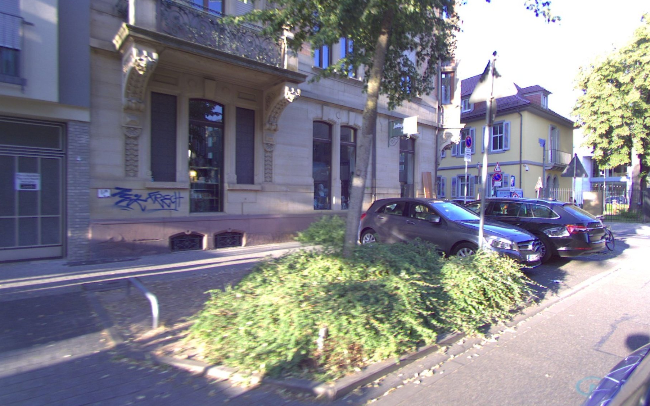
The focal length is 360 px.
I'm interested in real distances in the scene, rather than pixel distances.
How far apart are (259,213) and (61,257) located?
4668 mm

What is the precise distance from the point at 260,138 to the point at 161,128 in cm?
266

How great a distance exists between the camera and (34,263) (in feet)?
23.4

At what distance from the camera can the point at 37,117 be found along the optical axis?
743 cm

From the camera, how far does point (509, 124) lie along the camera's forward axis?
26.4 m

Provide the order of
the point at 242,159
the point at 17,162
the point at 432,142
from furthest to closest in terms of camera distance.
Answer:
the point at 432,142
the point at 242,159
the point at 17,162

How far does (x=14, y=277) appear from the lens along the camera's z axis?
6.03 m

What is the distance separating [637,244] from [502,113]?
17.3 meters

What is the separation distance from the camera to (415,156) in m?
15.0

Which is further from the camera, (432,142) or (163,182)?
(432,142)

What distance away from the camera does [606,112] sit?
76.4ft

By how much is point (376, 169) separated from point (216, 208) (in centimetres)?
614

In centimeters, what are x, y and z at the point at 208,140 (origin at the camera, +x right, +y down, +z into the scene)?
(-472, -246, 1448)

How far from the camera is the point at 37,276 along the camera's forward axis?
20.4ft

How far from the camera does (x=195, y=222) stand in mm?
9059

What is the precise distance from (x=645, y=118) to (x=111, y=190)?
3010 cm

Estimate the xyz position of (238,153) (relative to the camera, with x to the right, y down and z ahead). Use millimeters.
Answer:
(-2418, -1325, 9996)

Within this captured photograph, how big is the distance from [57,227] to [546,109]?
98.4ft

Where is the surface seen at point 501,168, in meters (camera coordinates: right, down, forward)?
(12.69, -2.43, 25.57)

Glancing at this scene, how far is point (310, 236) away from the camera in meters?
10.6

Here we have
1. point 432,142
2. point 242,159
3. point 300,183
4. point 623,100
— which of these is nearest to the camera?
point 242,159

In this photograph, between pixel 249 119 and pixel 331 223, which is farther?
pixel 331 223

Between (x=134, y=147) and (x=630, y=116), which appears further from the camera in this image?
(x=630, y=116)
